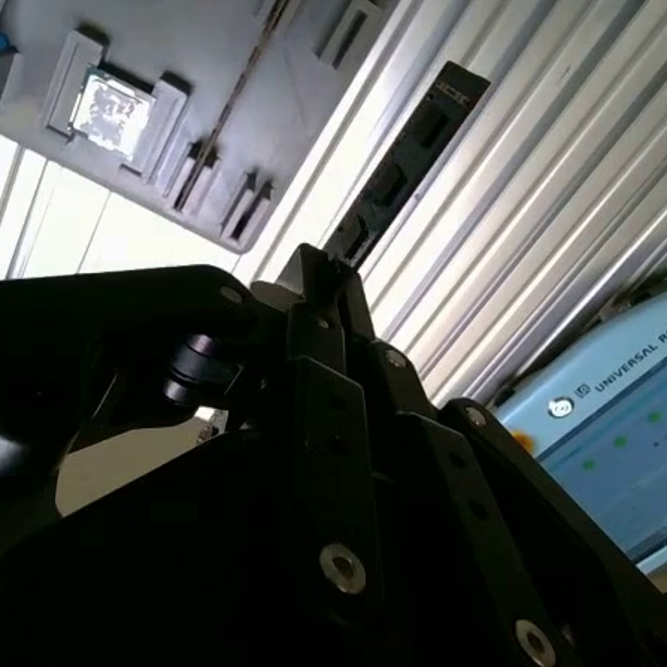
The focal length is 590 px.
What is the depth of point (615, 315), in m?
0.37
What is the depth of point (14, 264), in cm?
37.4
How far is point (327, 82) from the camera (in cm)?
31.7
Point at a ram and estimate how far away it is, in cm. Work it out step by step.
Location: (405, 167)
Opposite edges: (344, 257), (469, 71)
Size in the image = sqrt((469 - 344)^2 + (257 - 71)^2) = 224 px
Real size: about 5.2 cm
Depth = focal length * real size / size in the image = 590 * 5.2 / 224 = 13.7 cm
